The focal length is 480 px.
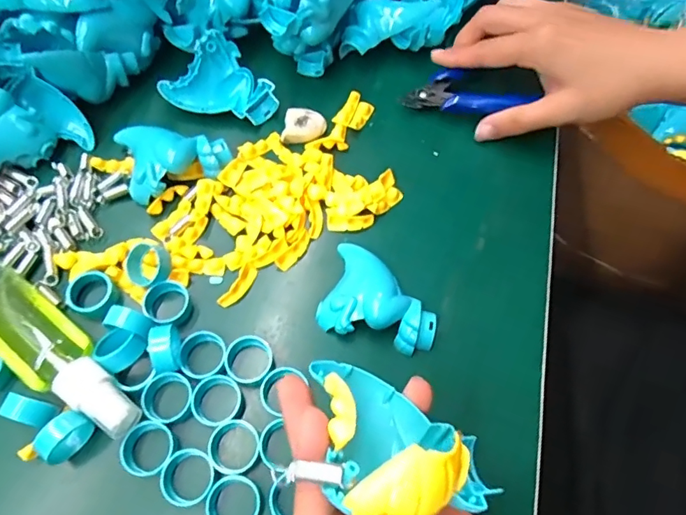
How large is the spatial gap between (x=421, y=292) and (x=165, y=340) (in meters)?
0.15

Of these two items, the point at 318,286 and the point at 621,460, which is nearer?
the point at 318,286

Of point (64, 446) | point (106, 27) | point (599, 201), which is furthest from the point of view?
point (599, 201)

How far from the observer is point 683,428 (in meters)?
0.32

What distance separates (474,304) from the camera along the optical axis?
0.967 feet

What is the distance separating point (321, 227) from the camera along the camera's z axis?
0.31m

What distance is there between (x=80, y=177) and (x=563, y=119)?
31.7 cm

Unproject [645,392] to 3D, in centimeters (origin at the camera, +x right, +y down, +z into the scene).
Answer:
(21.3, 9.5, 33.7)

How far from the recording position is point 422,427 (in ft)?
0.62

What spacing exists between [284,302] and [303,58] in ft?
0.62

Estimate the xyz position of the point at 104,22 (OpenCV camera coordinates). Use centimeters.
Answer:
(-16.0, -15.7, 32.0)

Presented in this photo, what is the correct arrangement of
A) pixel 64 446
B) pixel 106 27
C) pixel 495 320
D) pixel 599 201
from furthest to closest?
pixel 599 201 > pixel 106 27 > pixel 495 320 > pixel 64 446

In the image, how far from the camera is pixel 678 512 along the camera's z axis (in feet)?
1.01

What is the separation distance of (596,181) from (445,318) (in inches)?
10.01

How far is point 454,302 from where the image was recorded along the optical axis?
0.967 feet

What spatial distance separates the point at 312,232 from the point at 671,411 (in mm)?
274

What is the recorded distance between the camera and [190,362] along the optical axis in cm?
27.2

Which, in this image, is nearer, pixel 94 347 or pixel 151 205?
pixel 94 347

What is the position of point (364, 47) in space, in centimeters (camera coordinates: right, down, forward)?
(1.6, -15.5, 35.3)

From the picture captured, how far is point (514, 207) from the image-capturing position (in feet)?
1.06

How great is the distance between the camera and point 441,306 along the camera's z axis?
29.3 cm

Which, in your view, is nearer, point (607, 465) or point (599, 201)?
point (607, 465)
